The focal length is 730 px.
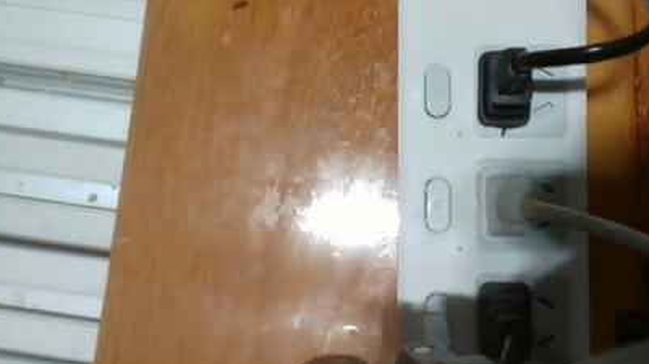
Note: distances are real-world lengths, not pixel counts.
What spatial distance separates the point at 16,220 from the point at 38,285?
0.094 ft

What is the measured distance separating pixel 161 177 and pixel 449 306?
13.2cm

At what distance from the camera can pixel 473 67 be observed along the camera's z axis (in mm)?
265

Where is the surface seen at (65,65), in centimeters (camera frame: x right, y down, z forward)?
(-10.9, -5.0, 32.4)

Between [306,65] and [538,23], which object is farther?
[306,65]

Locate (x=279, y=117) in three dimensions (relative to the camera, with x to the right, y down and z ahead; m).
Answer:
(-0.019, -0.027, 0.307)

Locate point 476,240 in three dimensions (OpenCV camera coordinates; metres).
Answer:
(0.055, 0.021, 0.262)

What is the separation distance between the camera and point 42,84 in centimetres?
32.5

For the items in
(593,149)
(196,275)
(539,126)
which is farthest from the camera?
(196,275)

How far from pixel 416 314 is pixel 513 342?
0.117 ft

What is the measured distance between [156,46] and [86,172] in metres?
0.061

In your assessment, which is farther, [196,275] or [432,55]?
[196,275]

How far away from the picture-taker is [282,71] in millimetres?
308

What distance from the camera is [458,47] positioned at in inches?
10.46

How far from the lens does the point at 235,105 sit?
310mm

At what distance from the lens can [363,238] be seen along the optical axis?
0.984ft

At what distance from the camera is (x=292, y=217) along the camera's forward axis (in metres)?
0.305

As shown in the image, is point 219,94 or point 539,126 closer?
point 539,126

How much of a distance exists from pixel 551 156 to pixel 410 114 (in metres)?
0.054

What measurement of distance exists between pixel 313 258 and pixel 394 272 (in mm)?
34

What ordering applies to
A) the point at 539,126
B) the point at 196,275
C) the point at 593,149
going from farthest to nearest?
the point at 196,275, the point at 593,149, the point at 539,126

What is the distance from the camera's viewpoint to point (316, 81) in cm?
30.5

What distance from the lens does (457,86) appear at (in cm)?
26.6
